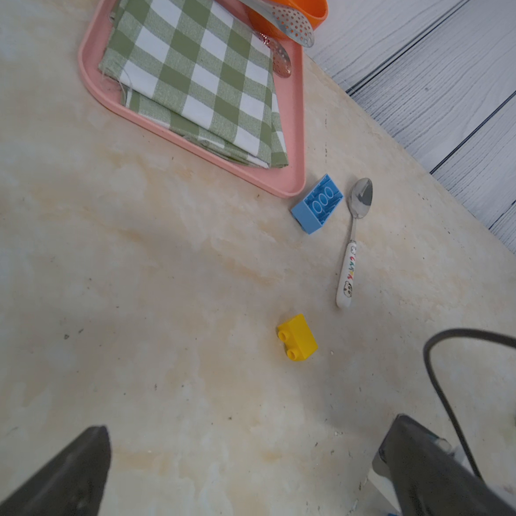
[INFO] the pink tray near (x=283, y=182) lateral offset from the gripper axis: 44 mm to the right
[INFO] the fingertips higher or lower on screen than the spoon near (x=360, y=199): lower
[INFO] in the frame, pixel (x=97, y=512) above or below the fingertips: below
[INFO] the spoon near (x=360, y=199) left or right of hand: right
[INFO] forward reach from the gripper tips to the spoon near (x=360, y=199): 304 mm
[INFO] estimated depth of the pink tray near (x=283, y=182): 314 mm
